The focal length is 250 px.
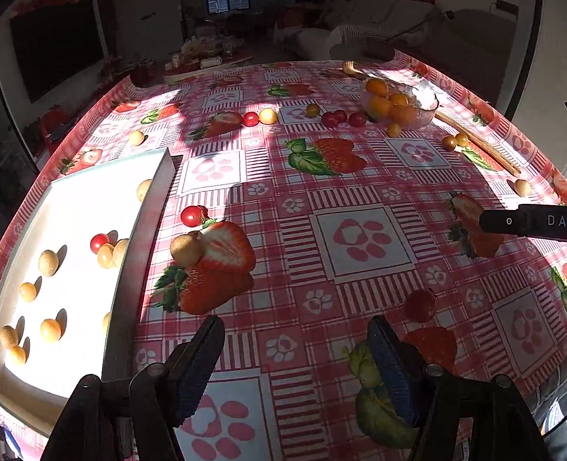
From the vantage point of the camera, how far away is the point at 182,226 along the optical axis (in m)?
0.21

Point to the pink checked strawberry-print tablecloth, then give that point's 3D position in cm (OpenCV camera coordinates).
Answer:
[359,235], at (6.2, 0.3, 20.0)

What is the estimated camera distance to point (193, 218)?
0.20 m

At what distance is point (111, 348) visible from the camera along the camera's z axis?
0.12 metres

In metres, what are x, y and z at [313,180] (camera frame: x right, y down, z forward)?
(0.029, -0.049, 0.246)

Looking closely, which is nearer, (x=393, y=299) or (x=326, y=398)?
(x=326, y=398)

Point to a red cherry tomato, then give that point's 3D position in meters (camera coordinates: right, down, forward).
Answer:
[192,215], at (-0.077, -0.014, 0.203)

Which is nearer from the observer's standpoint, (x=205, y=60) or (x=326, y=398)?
(x=326, y=398)

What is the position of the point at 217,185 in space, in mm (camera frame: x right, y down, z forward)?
(-67, -47, 249)

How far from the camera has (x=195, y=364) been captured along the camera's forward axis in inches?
3.00

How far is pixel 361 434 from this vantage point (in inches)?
4.13

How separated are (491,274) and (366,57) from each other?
1381 mm

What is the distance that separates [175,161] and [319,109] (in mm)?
208

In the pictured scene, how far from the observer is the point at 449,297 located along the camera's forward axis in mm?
157

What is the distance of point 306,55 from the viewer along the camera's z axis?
1.94 meters

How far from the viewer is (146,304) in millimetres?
168

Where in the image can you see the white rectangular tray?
(128, 260)

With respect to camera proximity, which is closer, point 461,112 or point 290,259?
point 290,259

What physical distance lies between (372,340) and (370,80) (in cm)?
37.9

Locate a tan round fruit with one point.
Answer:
(185, 249)

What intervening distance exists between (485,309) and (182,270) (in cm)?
24.4
